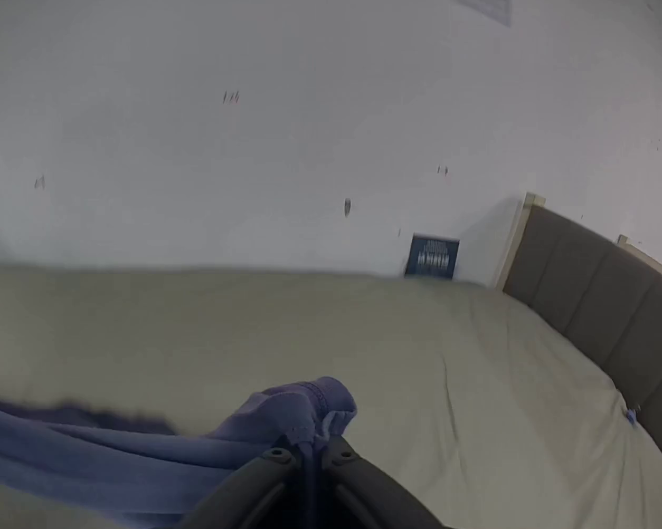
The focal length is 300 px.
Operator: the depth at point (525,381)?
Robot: Around 46.6 centimetres.
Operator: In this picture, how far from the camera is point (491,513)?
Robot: Around 23.9 centimetres.
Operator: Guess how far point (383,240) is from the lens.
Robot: Around 86.6 centimetres.
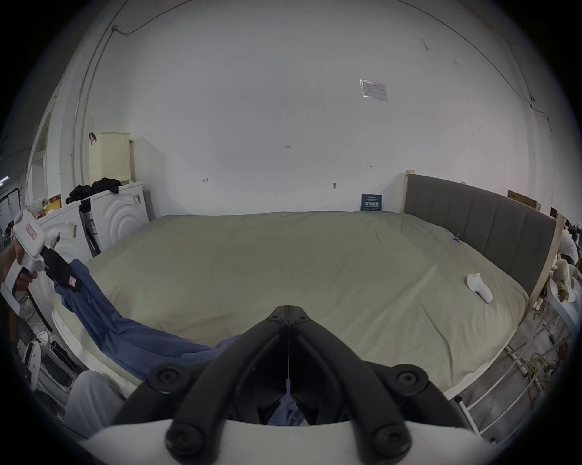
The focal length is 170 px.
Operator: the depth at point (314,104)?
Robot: Around 98.7 centimetres.
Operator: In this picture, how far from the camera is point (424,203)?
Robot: Around 89.7 centimetres.
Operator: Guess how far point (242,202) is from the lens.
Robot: Around 124.0 centimetres.
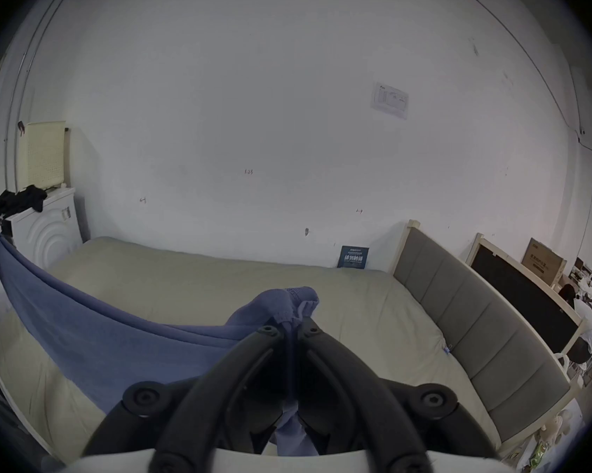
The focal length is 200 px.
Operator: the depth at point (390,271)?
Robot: Around 117.1 centimetres.
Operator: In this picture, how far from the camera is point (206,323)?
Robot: Around 60.7 centimetres.
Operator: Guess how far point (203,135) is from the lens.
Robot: Around 83.5 centimetres.
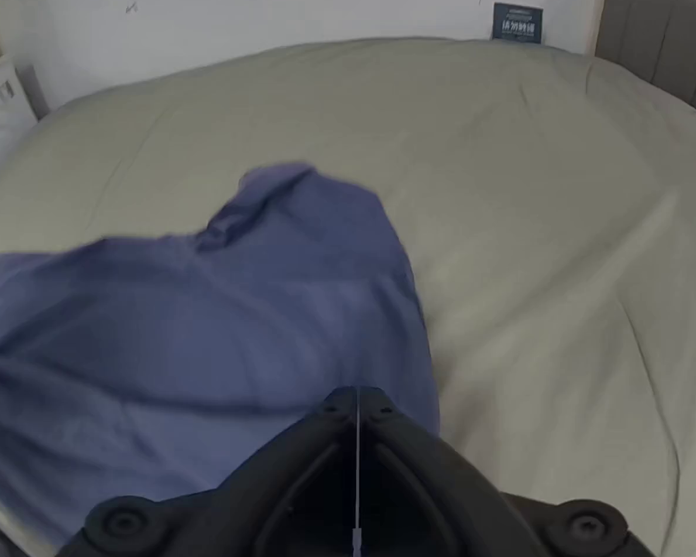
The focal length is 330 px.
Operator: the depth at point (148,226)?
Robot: Around 33.8 centimetres.
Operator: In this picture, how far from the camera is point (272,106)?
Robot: Around 50.0 centimetres.
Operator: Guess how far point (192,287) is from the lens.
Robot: Around 26.9 centimetres.
